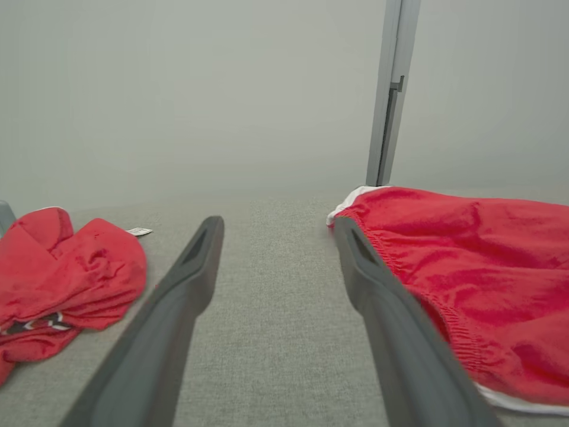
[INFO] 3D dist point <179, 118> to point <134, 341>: 66.6 centimetres
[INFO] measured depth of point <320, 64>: 59.8 centimetres
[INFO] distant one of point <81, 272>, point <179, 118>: point <179, 118>
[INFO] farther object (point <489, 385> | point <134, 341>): point <489, 385>
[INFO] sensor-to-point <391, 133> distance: 67.9 centimetres
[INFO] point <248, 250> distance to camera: 30.9 centimetres
